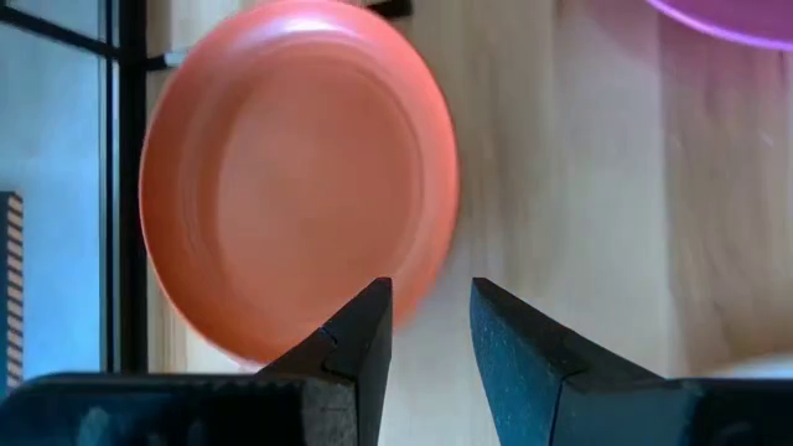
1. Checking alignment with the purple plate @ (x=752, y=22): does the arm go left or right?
The answer is right.
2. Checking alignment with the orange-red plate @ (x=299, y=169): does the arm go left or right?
The answer is left.
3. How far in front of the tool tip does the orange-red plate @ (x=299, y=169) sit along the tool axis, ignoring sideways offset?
Approx. 13.8 cm.
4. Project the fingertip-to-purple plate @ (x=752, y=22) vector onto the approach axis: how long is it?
The purple plate @ (x=752, y=22) is 6.9 cm ahead.
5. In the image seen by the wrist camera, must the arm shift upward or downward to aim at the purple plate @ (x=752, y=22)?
Up.
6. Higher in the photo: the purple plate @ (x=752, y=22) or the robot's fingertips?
The purple plate @ (x=752, y=22) is higher in the photo.
